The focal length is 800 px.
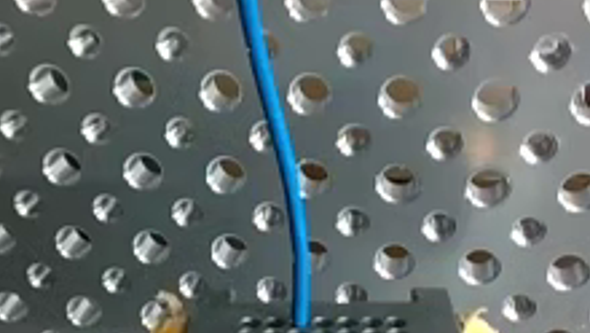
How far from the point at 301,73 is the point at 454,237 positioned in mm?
52

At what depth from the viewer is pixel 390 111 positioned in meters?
0.18

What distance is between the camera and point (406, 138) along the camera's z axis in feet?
0.59

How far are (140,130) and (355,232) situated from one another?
0.06 m

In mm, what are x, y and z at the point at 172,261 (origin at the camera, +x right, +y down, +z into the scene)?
(-31, 24, 201)

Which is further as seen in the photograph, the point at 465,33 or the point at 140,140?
the point at 140,140

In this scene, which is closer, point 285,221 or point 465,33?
point 465,33

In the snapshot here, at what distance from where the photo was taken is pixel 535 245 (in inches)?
7.27

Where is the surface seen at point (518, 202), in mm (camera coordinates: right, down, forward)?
(51, 8, 181)

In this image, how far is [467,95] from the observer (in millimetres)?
175

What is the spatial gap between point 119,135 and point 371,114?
0.06 m

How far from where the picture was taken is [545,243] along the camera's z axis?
0.603 feet

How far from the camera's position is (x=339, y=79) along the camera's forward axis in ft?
0.58

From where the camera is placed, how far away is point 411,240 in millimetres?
189

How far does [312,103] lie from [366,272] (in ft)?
0.14

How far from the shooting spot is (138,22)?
181mm

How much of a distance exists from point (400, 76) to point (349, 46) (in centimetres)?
1.3

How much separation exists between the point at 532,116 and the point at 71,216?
112mm

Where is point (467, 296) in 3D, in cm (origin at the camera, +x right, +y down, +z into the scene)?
(4.2, 3.1, 19.2)

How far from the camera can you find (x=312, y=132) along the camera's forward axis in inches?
7.22
